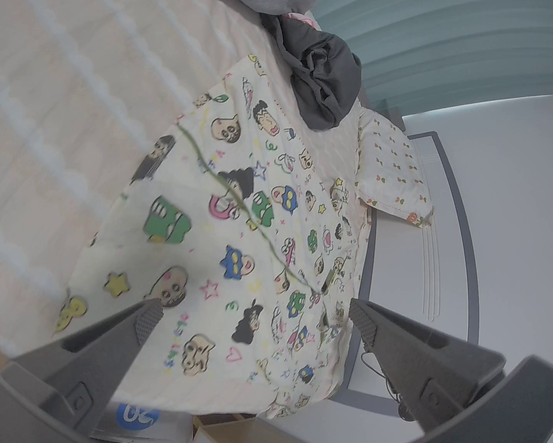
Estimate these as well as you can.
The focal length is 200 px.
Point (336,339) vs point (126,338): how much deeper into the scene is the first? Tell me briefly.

Around 485mm deeper.

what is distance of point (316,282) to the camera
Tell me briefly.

Maybe 421mm.

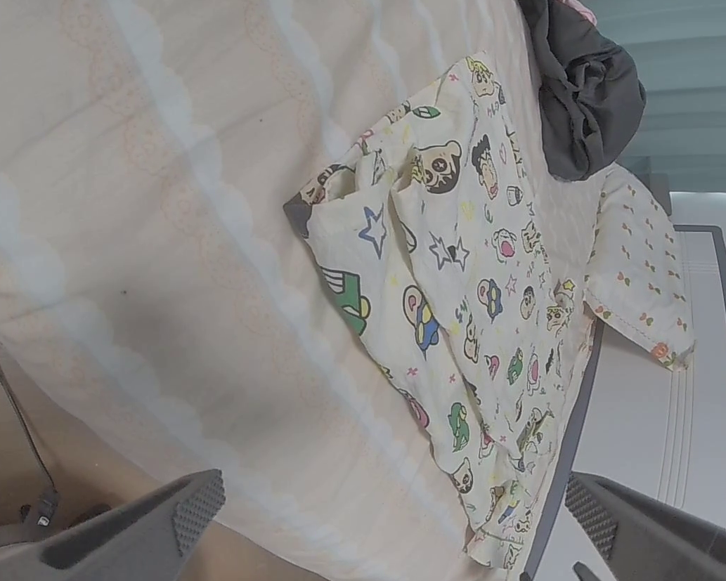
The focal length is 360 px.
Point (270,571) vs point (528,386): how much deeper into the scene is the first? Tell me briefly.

Around 207mm deeper.

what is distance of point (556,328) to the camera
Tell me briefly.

Maybe 519mm.

